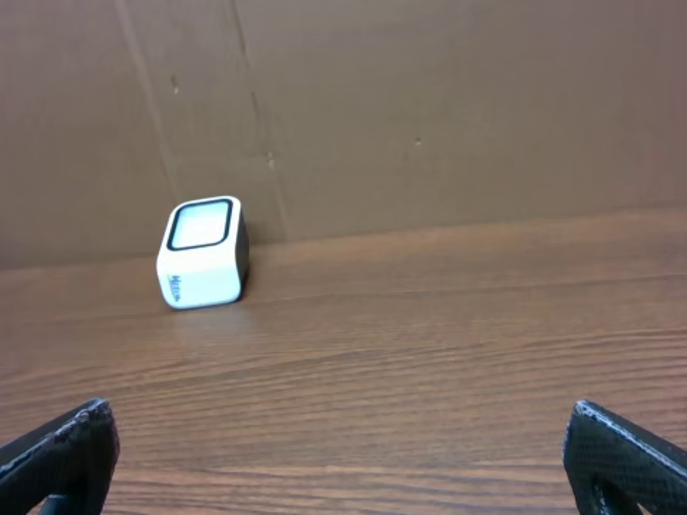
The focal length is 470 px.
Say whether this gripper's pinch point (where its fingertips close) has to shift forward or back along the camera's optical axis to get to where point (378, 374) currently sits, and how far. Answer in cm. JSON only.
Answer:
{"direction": "forward", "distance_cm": 28.6}

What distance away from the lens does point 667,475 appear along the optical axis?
67 millimetres

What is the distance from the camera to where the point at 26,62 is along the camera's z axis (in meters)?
0.588

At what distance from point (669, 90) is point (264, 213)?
1.678 feet

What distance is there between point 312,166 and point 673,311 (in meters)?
0.420

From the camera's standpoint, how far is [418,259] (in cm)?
55.0

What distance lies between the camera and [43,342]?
507mm

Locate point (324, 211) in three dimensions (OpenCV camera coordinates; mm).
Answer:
(-27, -63, 635)

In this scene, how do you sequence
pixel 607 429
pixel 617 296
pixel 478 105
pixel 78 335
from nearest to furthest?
pixel 607 429 → pixel 617 296 → pixel 78 335 → pixel 478 105

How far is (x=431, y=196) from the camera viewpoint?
0.610m

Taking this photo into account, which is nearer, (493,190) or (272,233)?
(493,190)

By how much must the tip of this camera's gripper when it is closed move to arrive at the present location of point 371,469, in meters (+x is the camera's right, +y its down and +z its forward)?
(0.019, 0.103, 0.205)

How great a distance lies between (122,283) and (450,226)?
443mm

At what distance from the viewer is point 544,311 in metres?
0.424

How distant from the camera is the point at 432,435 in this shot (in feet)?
1.041

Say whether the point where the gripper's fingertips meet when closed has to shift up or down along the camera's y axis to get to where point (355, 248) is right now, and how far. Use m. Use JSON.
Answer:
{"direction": "up", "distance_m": 0.047}

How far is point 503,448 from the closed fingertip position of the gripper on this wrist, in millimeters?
246

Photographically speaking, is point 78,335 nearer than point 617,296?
No

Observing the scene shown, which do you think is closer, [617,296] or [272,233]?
[617,296]

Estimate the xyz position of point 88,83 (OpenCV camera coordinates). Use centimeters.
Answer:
(-33.1, -22.5, 59.1)

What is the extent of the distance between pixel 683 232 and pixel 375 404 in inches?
16.27

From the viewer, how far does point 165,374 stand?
0.423 meters

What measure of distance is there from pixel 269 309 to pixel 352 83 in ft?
0.943

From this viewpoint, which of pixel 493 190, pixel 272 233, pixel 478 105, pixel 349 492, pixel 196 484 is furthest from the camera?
pixel 272 233

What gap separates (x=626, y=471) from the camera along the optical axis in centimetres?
7.6

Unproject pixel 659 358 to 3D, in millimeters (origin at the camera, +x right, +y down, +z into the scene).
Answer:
(237, 76, 350)

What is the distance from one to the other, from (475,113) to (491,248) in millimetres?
163
